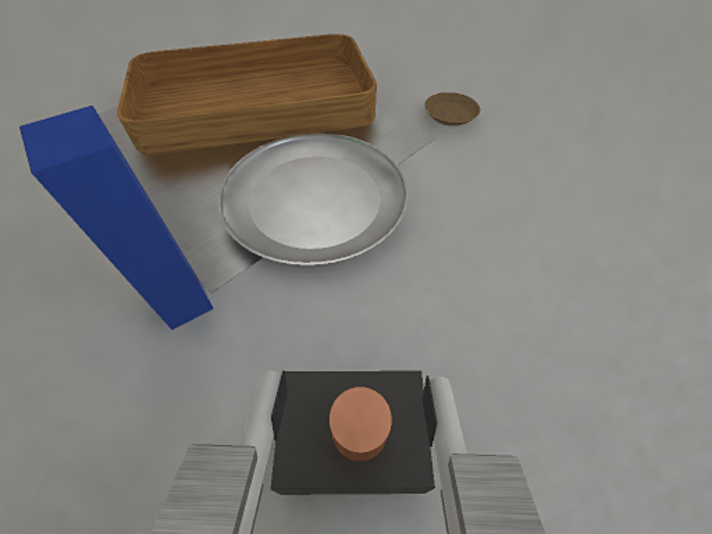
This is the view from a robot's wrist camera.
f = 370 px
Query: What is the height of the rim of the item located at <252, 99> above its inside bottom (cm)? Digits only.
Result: 3
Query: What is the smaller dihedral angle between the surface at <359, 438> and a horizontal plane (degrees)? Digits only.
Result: 0
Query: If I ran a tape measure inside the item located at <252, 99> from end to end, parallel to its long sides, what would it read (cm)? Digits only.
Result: 24
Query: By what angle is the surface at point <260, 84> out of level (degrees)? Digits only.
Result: 0
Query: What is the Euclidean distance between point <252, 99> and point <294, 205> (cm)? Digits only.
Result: 18
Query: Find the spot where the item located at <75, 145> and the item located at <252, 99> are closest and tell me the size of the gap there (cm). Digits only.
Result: 16
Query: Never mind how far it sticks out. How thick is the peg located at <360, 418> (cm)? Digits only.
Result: 3
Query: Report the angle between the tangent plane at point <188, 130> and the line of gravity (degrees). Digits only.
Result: 0
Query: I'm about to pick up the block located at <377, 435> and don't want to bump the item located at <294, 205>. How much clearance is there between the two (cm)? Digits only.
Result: 8
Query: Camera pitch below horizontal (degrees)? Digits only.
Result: 54
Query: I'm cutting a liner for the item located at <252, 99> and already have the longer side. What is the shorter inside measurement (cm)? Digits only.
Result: 13
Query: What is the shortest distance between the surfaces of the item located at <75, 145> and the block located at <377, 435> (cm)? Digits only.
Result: 8
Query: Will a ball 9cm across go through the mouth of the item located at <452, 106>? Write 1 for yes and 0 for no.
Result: 0
